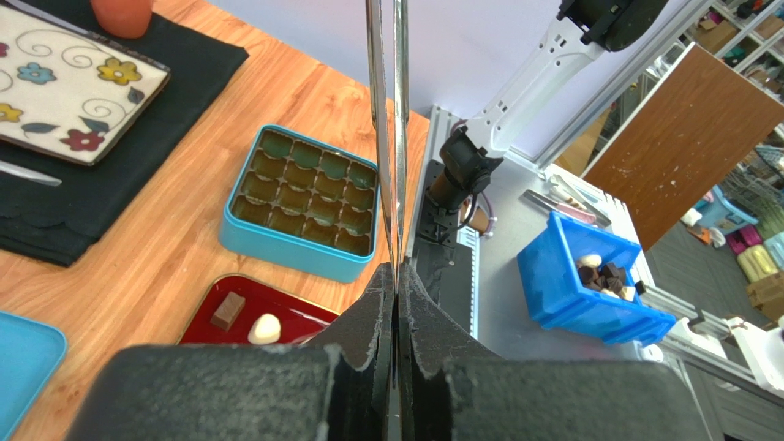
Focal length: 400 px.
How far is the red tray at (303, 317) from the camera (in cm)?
42.4
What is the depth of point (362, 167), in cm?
59.6
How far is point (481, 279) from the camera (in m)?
0.636
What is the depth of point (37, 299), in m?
0.362
